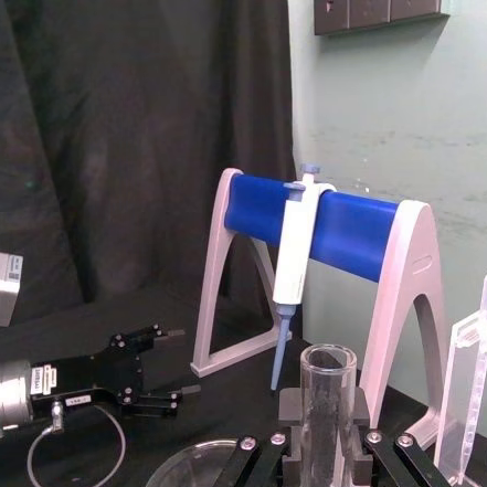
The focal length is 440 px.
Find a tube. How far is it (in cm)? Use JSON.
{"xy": [325, 469], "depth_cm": 14.0}
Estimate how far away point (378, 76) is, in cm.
79.2
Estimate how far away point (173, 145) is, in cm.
83.3
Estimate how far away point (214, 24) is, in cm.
80.5
